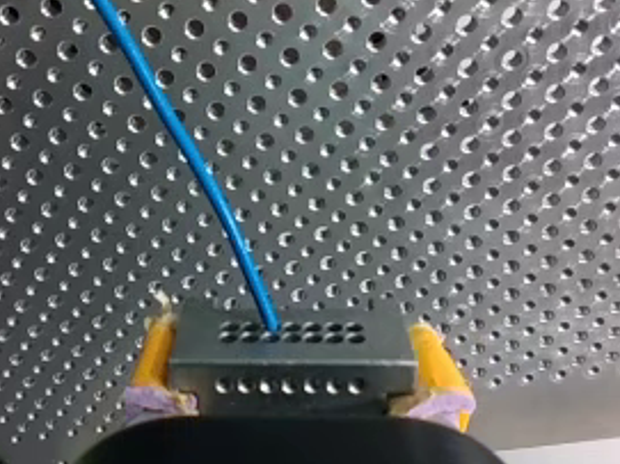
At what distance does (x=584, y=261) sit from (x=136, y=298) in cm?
25.5

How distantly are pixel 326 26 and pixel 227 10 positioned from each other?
1.75 inches

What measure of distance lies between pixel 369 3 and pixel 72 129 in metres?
0.15

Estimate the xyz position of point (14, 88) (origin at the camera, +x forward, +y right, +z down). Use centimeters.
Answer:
(32.4, -14.0, -6.8)

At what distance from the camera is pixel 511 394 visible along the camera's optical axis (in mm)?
447

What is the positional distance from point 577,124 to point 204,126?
18.2cm

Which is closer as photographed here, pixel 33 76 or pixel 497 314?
pixel 33 76

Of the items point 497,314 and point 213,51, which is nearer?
point 213,51

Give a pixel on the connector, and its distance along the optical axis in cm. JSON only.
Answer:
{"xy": [300, 364], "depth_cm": 13.0}

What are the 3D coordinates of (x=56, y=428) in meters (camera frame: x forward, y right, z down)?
(0.457, -0.171, 0.132)

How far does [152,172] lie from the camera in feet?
1.15

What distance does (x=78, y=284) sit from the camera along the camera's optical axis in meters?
0.39

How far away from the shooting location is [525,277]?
0.40 meters

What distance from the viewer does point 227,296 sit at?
1.303 feet

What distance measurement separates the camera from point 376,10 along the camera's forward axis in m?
0.31

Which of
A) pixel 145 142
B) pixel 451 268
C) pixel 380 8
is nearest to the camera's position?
pixel 380 8

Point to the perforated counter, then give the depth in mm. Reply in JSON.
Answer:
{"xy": [538, 177], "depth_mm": 359}

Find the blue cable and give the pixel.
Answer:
[175,133]

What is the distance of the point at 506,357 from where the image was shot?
0.43 metres

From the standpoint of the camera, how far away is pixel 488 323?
1.354ft
